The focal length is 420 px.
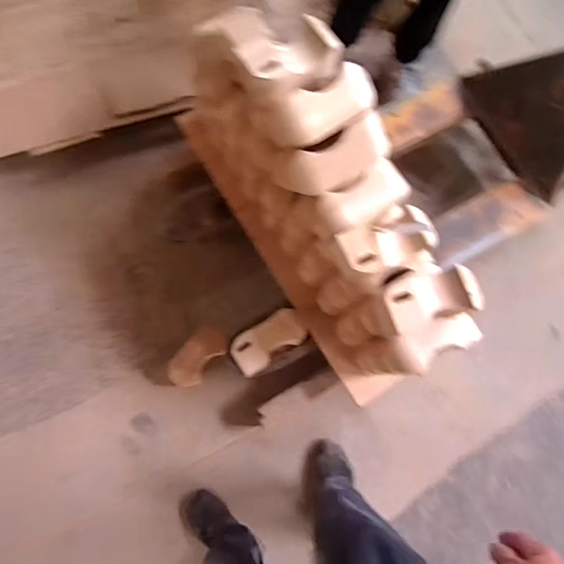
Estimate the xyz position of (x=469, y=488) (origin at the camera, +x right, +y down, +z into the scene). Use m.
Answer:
(0.526, 0.580, 1.177)

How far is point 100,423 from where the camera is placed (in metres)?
1.160

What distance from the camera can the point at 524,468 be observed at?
1.203m

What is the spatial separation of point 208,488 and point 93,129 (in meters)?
1.133

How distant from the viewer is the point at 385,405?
1194 mm

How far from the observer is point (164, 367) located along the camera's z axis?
117.1cm

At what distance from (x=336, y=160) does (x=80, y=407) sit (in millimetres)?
971

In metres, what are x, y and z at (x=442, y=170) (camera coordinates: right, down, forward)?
(0.539, -0.373, 1.406)

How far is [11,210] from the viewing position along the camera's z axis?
4.626 feet

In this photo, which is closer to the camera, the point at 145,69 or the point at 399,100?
the point at 145,69

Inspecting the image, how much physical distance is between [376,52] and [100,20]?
87.1cm

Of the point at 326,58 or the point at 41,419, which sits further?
the point at 41,419

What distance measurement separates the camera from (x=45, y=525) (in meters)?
1.135

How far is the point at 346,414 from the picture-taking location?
46.39 inches

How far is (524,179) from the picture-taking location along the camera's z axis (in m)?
1.301

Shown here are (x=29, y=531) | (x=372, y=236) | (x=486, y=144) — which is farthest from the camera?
(x=486, y=144)

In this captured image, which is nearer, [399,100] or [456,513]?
[456,513]

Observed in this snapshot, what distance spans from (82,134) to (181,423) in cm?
95.1

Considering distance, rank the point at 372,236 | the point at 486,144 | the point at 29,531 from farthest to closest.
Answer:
the point at 486,144 > the point at 29,531 > the point at 372,236

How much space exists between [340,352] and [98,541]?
0.817 metres

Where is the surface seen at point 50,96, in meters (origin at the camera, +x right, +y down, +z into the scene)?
(-0.686, -0.549, 1.238)

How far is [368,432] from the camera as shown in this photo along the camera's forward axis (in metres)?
1.179

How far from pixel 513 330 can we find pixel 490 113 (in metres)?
0.679
